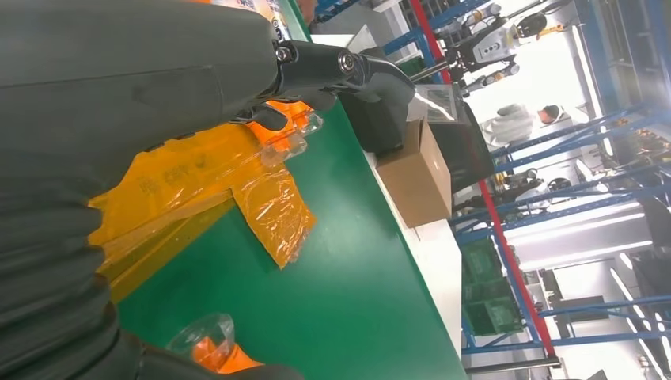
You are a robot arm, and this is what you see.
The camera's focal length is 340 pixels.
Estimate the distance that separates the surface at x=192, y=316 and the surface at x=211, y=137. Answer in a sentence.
The real-world distance between the surface at x=192, y=316 and the surface at x=211, y=137 is approximately 205 millimeters.
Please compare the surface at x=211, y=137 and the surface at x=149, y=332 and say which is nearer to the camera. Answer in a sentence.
Out of the surface at x=211, y=137 and the surface at x=149, y=332, closest to the camera is the surface at x=149, y=332.
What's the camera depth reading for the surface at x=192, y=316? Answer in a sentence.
The surface at x=192, y=316 sits 315 millimeters from the camera.
